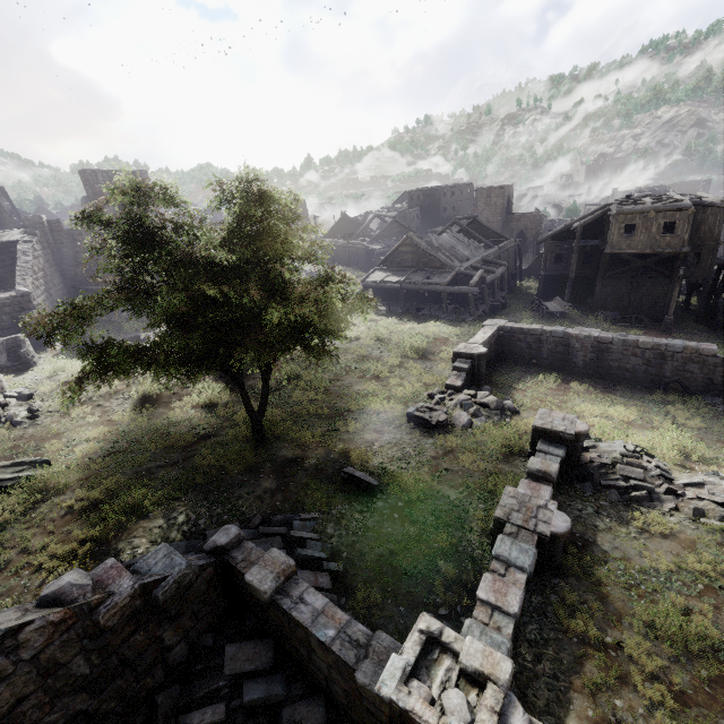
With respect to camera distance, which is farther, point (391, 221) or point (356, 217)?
point (356, 217)

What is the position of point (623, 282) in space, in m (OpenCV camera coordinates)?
(22.29, -6.79, 30.81)

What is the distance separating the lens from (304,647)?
6410 mm

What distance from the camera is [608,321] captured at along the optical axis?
1180 inches

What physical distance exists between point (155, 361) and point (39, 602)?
695 centimetres

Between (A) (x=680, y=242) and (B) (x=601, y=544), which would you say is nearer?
(B) (x=601, y=544)

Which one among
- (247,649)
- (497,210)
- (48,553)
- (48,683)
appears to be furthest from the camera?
(497,210)

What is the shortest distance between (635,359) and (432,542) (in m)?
16.1

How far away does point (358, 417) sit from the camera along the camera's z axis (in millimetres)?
16250

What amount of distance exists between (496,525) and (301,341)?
7990 mm

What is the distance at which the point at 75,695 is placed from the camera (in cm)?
522

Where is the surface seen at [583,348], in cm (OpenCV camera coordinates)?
(1213, -71, 1986)

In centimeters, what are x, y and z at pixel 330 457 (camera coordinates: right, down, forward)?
(-116, 356, 1348)

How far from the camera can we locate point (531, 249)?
58312 mm

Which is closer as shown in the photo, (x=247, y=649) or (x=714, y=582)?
(x=247, y=649)

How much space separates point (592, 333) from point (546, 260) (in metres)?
18.5

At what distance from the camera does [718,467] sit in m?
12.9

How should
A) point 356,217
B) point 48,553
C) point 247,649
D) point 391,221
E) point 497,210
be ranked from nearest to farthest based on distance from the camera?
1. point 247,649
2. point 48,553
3. point 391,221
4. point 497,210
5. point 356,217

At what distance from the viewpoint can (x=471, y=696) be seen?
15.2ft

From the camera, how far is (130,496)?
11.8 m

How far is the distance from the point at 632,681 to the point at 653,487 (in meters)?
6.87

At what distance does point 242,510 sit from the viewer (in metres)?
11.1

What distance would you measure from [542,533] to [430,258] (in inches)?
1087
